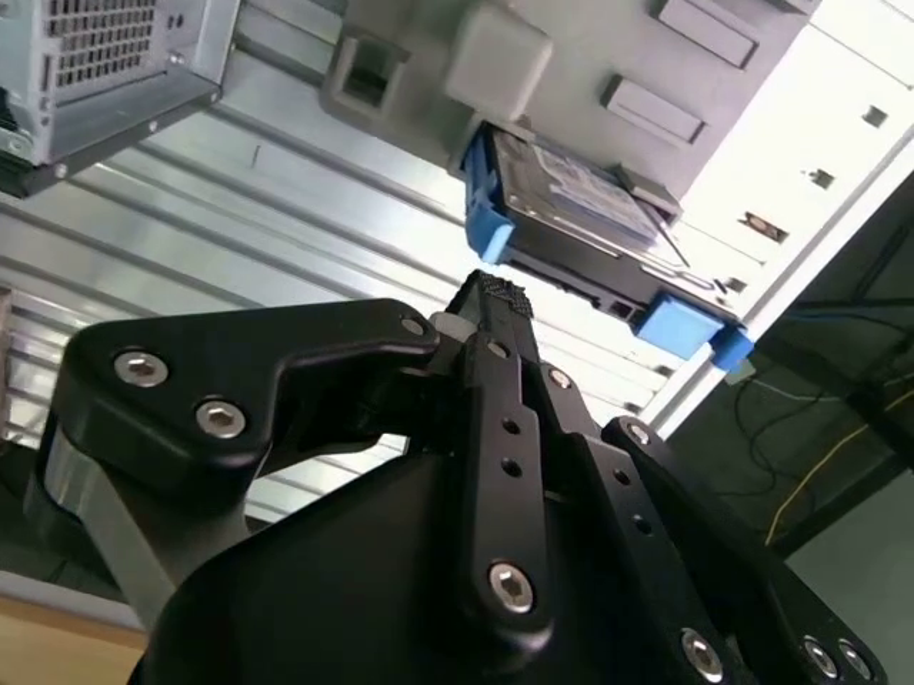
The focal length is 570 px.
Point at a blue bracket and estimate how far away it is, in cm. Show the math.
Position in the image: (677, 327)
Edges: (647, 313), (745, 357)
Size in the image = √((745 − 647)² + (357 − 313)²) = 107 px
Physical size ≈ 4.1 cm
Distance = focal length × physical size / size in the image = 570 × 4.1 / 107 = 21.8 cm
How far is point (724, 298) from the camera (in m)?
0.220
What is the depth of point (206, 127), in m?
0.331
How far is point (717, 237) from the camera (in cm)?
36.5
